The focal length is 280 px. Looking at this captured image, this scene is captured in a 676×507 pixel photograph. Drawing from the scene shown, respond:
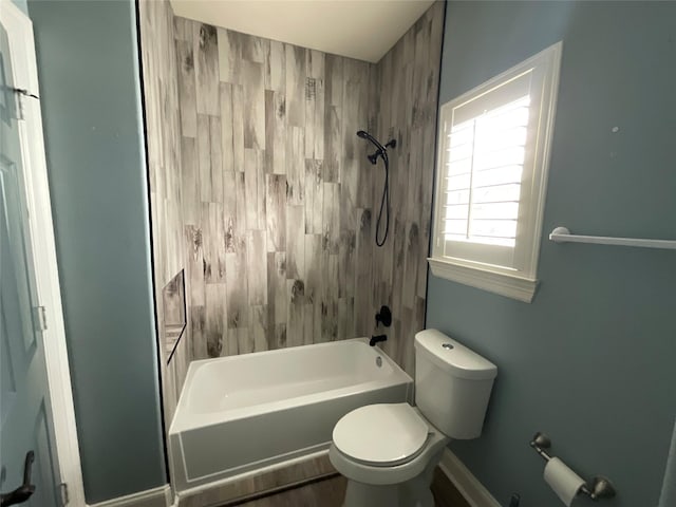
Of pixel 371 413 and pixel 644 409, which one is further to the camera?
pixel 371 413

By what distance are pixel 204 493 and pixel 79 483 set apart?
1.78 ft

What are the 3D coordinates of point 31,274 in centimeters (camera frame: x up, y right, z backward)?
(-7, -99, -91)

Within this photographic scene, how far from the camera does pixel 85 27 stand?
1030 millimetres

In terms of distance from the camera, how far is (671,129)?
0.73 metres

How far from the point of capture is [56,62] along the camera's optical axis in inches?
40.2

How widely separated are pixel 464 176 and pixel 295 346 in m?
1.78

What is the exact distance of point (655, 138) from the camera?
76 centimetres

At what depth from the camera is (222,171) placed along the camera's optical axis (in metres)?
1.97

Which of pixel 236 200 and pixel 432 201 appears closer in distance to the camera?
pixel 432 201

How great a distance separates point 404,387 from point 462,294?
31.6 inches

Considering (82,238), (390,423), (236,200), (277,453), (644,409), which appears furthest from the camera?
(236,200)

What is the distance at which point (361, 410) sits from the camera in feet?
4.64

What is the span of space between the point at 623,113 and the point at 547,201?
31 cm

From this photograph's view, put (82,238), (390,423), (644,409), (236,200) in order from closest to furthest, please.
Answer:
(644,409) → (82,238) → (390,423) → (236,200)

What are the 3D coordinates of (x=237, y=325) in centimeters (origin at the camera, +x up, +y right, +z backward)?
(-55, -77, -216)

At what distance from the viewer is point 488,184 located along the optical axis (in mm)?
1249

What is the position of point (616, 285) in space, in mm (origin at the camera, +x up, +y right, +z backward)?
(-97, 839, -849)

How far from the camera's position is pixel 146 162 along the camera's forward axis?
3.82ft

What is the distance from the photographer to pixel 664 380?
0.75 m

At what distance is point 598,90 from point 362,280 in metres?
1.83

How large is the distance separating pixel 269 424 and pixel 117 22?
192cm

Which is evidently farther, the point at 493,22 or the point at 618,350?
the point at 493,22
